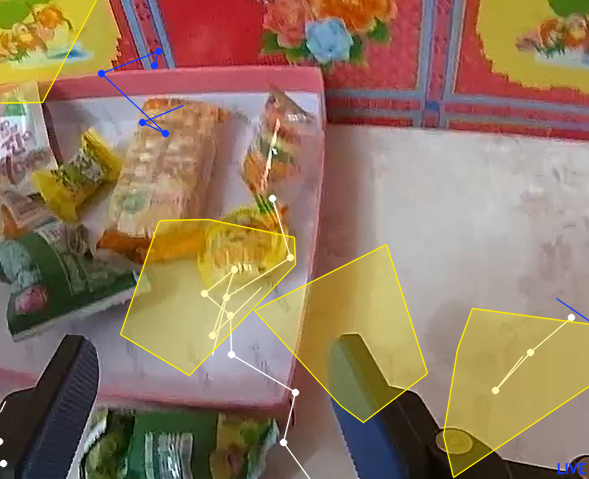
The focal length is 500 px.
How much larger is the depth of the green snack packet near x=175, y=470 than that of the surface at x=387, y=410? 1.4 in
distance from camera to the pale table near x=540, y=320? 7.3 in
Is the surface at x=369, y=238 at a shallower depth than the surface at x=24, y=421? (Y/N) N
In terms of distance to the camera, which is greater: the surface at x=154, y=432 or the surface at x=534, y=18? The surface at x=534, y=18
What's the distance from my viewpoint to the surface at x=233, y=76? 9.7 in
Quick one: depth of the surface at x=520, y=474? 2.9 in
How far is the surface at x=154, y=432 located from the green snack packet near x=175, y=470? 0.5 in
